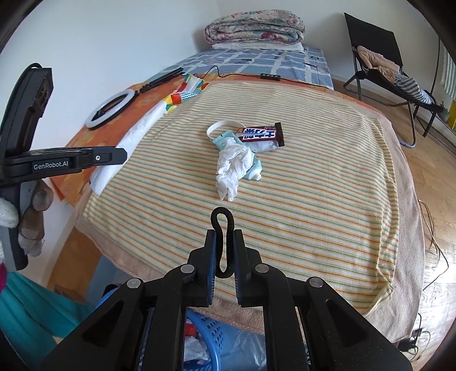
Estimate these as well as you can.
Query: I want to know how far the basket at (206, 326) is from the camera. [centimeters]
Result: 20.0 centimeters
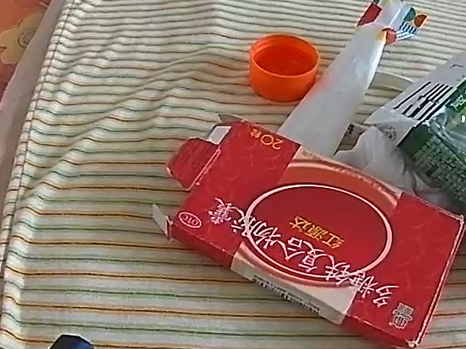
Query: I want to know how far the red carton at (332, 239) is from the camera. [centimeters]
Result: 25.5 centimeters
